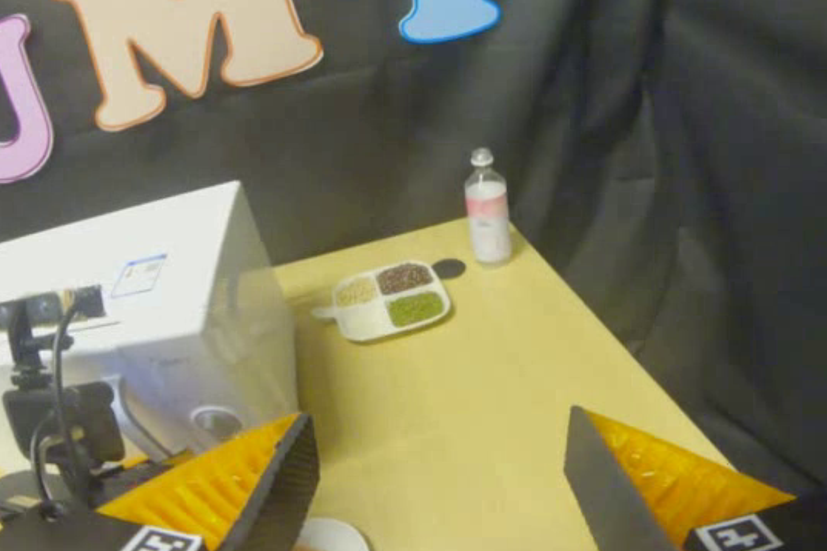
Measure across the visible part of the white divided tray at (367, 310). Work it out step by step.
Real span ~ 17.6 cm
Opposite edges: (327, 318), (442, 285)
Apparent span = sqrt((442 - 327)**2 + (318 - 285)**2) = 120 px
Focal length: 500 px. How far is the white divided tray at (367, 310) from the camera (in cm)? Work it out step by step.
Depth = focal length * real span / apparent span = 500 * 17.6 / 120 = 73.3 cm
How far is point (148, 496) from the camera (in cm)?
8.4
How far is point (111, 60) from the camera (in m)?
0.583
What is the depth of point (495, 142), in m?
0.814
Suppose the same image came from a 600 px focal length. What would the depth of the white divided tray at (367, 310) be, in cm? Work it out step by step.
Depth = focal length * real span / apparent span = 600 * 17.6 / 120 = 88.0 cm
